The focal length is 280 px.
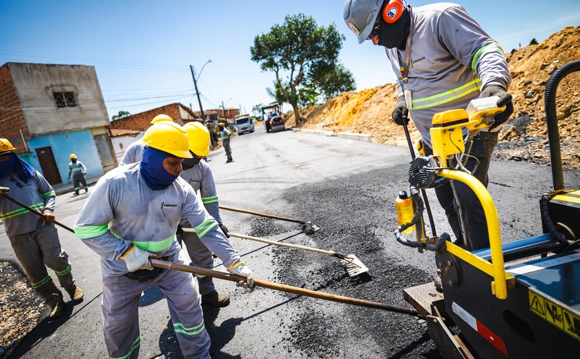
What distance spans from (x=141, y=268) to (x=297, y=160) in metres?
8.81

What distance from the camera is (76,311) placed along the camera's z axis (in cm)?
351

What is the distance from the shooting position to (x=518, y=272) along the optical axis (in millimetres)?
1262

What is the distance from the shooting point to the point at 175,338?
2.72 metres

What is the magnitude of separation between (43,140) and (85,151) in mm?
2616

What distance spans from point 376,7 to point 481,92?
3.46 feet

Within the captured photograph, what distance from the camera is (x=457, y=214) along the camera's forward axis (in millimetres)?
2307

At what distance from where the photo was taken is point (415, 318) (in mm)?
2307

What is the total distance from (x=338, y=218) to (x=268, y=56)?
29.6 meters

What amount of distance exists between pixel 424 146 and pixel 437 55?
0.75m

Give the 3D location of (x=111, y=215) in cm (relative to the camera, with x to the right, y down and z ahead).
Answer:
(-132, 27, 207)

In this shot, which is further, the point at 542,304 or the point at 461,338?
the point at 461,338

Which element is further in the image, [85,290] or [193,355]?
[85,290]

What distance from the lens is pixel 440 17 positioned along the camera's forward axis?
6.44ft

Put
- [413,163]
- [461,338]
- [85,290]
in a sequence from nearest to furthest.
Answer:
[413,163] → [461,338] → [85,290]

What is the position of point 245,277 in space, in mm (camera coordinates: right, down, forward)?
(-351, 776, 2203)

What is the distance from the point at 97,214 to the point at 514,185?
5.52 meters

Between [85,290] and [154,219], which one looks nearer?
[154,219]

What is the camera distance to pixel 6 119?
19.0 metres

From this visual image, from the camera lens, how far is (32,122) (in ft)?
60.7

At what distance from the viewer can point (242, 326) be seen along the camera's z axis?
107 inches

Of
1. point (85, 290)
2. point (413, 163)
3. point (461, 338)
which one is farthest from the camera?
point (85, 290)

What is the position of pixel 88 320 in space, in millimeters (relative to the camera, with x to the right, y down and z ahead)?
(-2352, 1650, 3266)
